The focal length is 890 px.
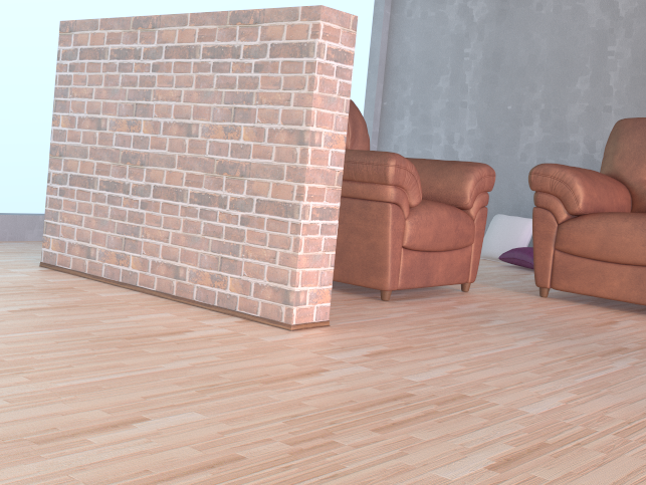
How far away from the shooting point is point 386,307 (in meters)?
3.62

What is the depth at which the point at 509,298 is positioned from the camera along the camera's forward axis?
14.1ft

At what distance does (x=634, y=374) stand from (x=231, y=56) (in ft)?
5.44

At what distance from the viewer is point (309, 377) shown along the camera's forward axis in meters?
2.33

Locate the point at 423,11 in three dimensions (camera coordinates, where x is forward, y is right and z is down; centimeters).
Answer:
(682, 77, -177)

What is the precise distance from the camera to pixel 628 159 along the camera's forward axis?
192 inches

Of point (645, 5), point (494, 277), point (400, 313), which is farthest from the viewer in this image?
point (645, 5)

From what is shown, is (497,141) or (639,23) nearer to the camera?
(639,23)

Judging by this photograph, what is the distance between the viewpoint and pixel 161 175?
3296 mm

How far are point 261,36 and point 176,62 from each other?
1.39 ft

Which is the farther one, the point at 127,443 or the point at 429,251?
the point at 429,251

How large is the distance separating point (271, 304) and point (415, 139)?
413 centimetres

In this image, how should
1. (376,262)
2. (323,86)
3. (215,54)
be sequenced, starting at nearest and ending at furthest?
(323,86) → (215,54) → (376,262)

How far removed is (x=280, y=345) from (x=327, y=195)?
1.89 ft

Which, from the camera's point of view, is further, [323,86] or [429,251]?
[429,251]

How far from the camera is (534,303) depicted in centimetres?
421

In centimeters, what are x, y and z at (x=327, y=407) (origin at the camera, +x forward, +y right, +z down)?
(206, 1, 37)

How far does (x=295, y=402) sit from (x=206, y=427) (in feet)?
1.04

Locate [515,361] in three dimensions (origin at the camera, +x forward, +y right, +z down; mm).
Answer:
(2811, 587, 364)

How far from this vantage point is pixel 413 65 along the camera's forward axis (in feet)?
22.6

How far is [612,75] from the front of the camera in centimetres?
598

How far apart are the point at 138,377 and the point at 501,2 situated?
5063 mm

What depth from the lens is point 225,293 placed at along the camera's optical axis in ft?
10.2
